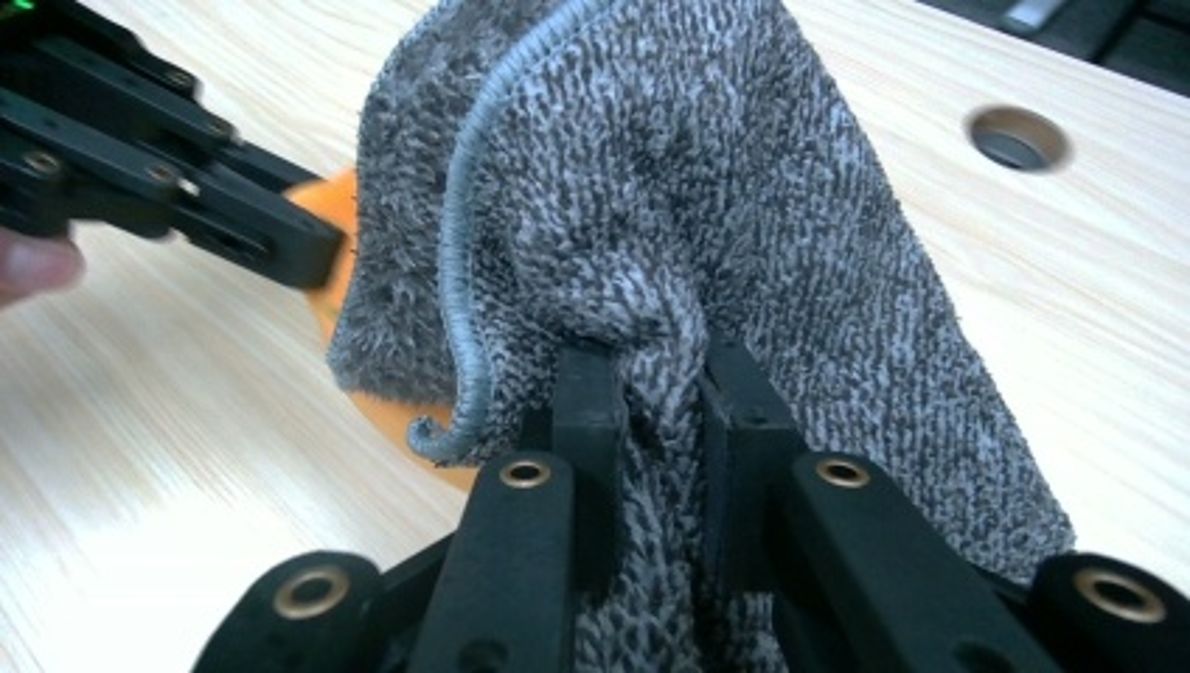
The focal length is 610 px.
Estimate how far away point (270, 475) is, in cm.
22.9
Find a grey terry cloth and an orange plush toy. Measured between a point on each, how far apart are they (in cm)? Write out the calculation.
Grey terry cloth: at (627, 194), depth ~ 8.7 cm
Orange plush toy: at (324, 197), depth ~ 20.5 cm
Difference across the image ~ 10.0 cm
Depth difference = 20.5 - 8.7 = 11.8 cm
Straight-line distance = sqrt(difference across the image**2 + depth difference**2) = sqrt(10.0**2 + 11.8**2) = 15.5 cm
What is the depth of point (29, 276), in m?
0.160
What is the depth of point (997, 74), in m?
0.340
